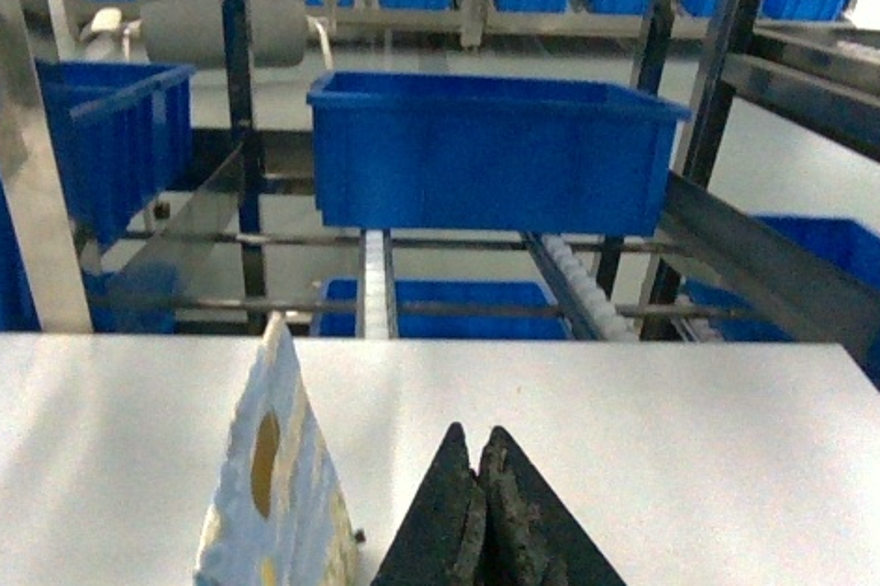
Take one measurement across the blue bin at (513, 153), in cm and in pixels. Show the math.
Physical size ~ 43.5 cm
Endpoints: (315, 148), (668, 158)
Size in the image = sqrt((668 - 315)**2 + (158 - 148)**2) = 353 px
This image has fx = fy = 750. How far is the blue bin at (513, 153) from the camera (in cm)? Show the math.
Depth = focal length * physical size / size in the image = 750 * 43.5 / 353 = 92.4 cm
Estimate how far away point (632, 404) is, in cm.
49.9
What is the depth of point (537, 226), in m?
0.95
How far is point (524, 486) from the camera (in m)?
0.09
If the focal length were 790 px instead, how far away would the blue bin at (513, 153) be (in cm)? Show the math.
Depth = focal length * physical size / size in the image = 790 * 43.5 / 353 = 97.4 cm
